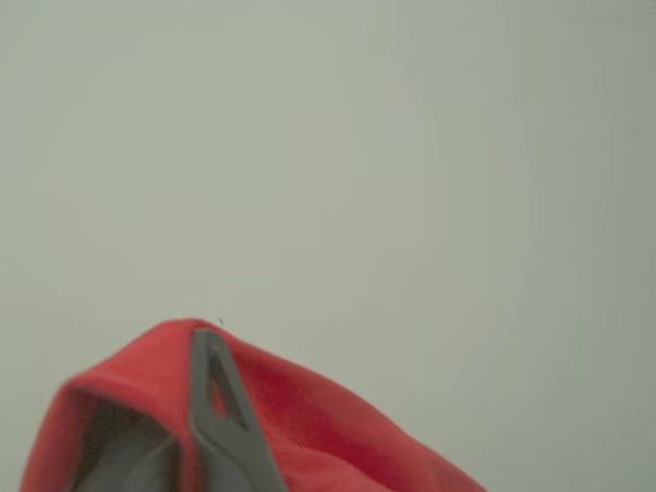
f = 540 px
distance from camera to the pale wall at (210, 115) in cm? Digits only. 50.4
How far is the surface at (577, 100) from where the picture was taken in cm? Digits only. 55.1
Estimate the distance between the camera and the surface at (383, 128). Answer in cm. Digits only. 53.6
